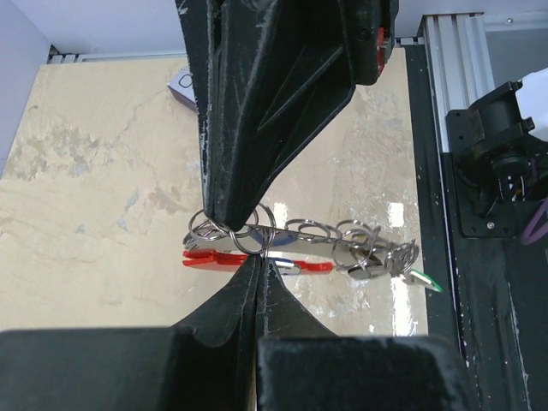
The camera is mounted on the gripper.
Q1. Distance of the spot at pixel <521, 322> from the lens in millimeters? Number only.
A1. 410

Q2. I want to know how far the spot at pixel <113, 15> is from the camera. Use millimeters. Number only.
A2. 618

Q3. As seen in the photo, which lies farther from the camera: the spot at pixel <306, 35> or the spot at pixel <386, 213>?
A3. spot at pixel <386, 213>

